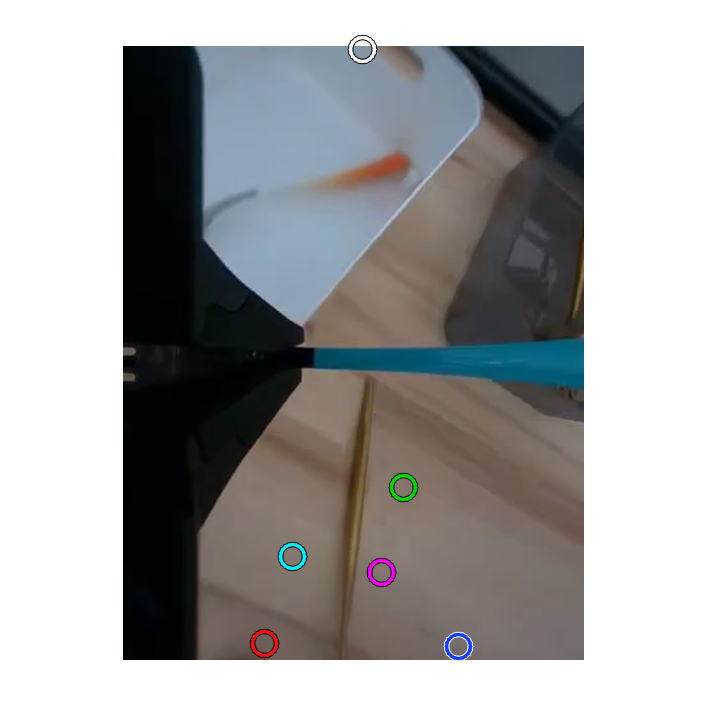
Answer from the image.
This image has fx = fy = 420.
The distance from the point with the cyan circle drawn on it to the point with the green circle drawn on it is 8 cm.
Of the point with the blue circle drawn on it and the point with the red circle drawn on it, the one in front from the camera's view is the point with the red circle drawn on it.
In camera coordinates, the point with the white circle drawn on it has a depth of 23 cm.
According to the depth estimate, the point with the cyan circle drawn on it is 24 cm from the camera.
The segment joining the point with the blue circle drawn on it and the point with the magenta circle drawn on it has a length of 7 cm.
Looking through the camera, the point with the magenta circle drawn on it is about 26 cm away.
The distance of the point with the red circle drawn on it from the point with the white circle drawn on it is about 34 cm.
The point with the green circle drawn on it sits 26 cm from the camera.
